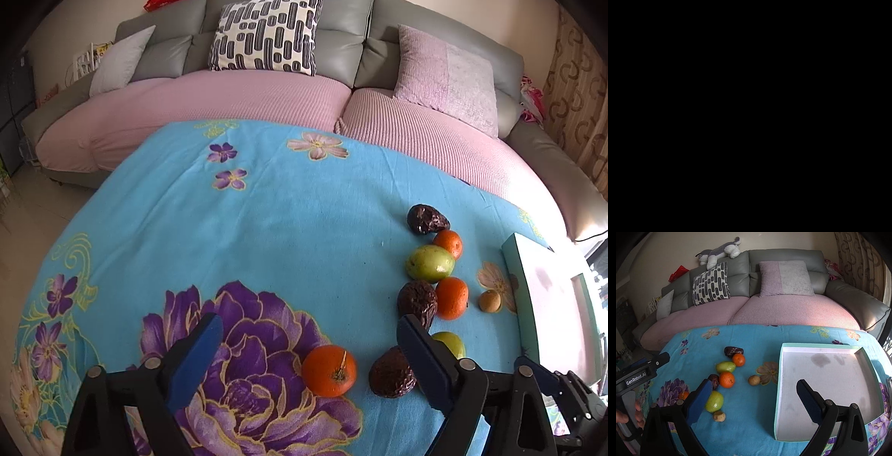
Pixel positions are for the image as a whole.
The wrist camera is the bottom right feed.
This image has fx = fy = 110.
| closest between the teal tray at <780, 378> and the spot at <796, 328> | The teal tray at <780, 378> |
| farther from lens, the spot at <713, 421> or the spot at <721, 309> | The spot at <721, 309> |
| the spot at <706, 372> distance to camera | 28.4cm |
